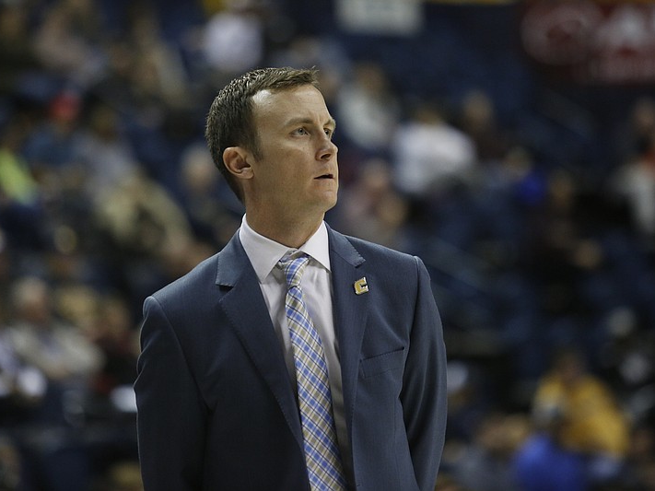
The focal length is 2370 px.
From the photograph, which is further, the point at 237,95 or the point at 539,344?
the point at 539,344

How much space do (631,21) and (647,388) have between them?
24.8 feet

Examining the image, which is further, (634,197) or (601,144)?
(601,144)

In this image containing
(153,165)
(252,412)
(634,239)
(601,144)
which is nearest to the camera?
(252,412)

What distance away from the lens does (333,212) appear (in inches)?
753

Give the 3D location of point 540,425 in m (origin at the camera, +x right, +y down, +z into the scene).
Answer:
(1.28, 1.08, 14.29)

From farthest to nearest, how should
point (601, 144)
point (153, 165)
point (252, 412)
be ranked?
point (601, 144), point (153, 165), point (252, 412)

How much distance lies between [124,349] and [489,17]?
15051 mm

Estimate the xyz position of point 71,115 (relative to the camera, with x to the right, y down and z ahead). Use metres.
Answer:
(-1.89, -0.96, 17.49)

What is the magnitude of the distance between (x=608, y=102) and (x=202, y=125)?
8565 millimetres

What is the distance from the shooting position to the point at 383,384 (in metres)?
4.52

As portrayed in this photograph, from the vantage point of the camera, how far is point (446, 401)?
4900mm

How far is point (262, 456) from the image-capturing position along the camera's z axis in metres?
4.39

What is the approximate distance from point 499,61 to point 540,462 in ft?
47.3

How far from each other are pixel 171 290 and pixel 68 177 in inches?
482

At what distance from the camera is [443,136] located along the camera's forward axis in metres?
22.2

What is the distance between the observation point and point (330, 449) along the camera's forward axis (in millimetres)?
4488

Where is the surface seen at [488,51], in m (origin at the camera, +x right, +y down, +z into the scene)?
(1.94, -2.34, 28.59)

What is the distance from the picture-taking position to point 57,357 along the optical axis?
45.3ft

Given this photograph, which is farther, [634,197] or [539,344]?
[634,197]

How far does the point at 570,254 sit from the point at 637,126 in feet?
12.2

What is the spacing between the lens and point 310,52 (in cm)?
2266

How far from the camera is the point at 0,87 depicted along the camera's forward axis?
18.0m
